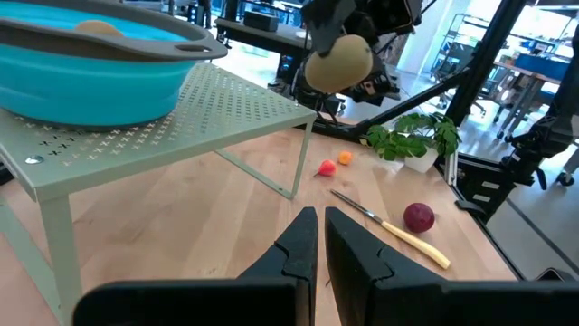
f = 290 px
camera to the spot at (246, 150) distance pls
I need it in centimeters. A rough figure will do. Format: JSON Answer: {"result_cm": 59}
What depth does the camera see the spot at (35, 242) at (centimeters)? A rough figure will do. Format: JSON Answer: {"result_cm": 31}
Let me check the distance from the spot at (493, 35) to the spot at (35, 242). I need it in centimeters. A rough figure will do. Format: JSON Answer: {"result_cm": 85}
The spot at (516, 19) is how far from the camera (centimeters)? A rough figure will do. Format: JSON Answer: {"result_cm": 60}
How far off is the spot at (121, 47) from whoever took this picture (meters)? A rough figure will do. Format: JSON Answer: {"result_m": 0.17}
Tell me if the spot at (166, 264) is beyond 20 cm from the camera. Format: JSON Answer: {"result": true}
